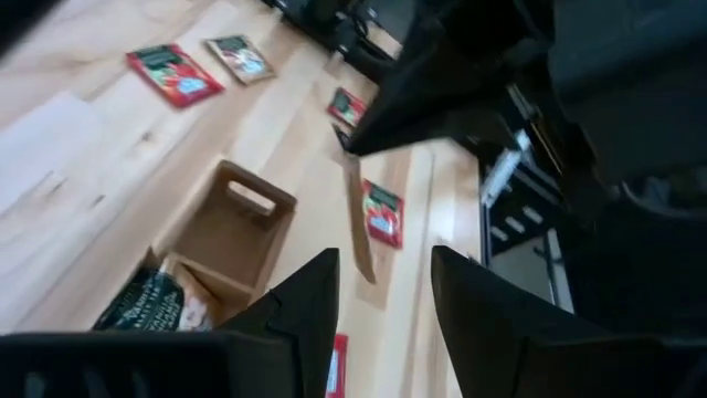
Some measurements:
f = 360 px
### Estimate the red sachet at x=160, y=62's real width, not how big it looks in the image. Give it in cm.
About 7.6 centimetres

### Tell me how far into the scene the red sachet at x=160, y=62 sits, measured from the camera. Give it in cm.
About 36.8 centimetres

